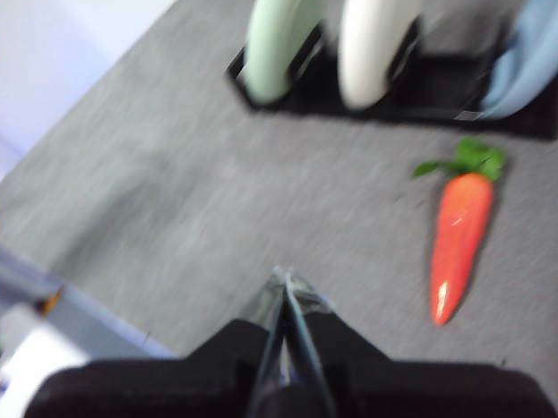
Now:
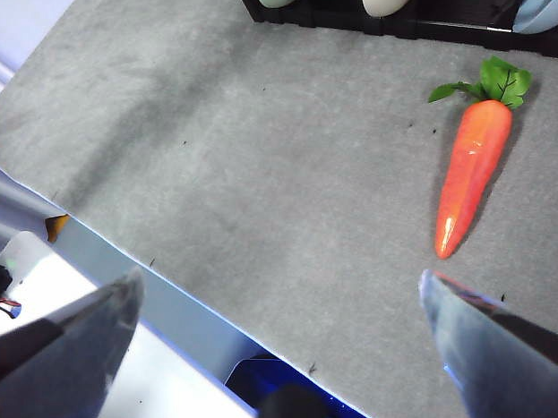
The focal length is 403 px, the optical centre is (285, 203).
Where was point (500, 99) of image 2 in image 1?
[479, 173]
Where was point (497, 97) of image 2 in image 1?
[476, 171]
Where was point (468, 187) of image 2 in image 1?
[458, 253]
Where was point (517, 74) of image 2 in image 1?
[492, 152]
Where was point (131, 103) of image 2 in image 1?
[132, 184]
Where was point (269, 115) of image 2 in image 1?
[265, 192]
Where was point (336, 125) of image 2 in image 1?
[328, 200]
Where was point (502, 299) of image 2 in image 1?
[502, 364]
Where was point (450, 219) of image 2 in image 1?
[443, 286]
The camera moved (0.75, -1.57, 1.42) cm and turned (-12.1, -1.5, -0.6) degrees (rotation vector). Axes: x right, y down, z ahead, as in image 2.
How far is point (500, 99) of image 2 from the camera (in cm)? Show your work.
Same point in image 1: (479, 173)
Lens distortion: small
Corrected for the turn = (479, 173) rotated by (12.1, 1.5, 0.6) degrees = (501, 86)
Shift in y = 86 − 99 = -13 px
Pixels from centre = 86 − 203 = -117 px
Depth = (focal length × move down − pixels from centre × move ahead) / shift = (403 × (-1.57) − (-117) × 1.42) / (-13) = (-632.71 − (-166.14)) / (-13) = -466.57 / (-13) = 35.9 cm
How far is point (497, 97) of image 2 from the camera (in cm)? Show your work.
Same point in image 1: (476, 171)
Lens distortion: small
Corrected for the turn = (476, 171) rotated by (12.1, 1.5, 0.6) degrees = (498, 84)
Shift in y = 84 − 97 = -13 px
Pixels from centre = 84 − 203 = -119 px
Depth = (focal length × move down − pixels from centre × move ahead) / shift = (403 × (-1.57) − (-119) × 1.42) / (-13) = (-632.71 − (-168.98)) / (-13) = -463.73 / (-13) = 35.7 cm
